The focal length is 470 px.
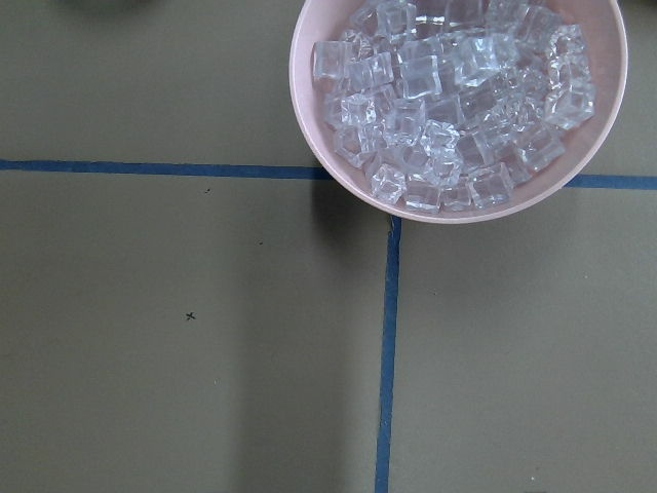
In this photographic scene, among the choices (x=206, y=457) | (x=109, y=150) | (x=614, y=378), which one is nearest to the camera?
(x=614, y=378)

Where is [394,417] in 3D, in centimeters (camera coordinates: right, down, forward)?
(5.2, 13.7, 37.8)

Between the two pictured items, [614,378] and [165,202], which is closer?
[614,378]

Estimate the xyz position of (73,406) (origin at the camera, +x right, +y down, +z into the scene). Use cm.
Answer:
(-22.2, 14.0, 41.1)

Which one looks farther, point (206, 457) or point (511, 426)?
point (206, 457)

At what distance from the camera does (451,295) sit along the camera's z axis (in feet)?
1.242

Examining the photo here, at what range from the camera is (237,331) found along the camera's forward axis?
1.306 ft

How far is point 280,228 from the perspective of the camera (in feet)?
1.310

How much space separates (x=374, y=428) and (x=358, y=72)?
273 mm

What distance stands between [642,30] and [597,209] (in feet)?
0.484

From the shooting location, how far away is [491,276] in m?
0.376

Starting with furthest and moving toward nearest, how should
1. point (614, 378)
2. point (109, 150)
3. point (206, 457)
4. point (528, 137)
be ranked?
point (109, 150), point (206, 457), point (614, 378), point (528, 137)

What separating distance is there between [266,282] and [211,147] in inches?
5.00

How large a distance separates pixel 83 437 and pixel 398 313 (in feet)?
0.953

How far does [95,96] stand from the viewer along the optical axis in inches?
16.85

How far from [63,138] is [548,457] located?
1.603 ft

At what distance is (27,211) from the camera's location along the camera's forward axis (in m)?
0.429

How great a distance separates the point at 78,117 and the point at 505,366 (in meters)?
0.424

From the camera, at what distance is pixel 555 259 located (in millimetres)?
371

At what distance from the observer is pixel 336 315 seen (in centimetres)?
38.9

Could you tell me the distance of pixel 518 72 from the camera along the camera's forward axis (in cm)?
31.9

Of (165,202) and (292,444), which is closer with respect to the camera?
(292,444)

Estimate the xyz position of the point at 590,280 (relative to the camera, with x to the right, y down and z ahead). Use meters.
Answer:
(0.202, 0.028, 0.367)
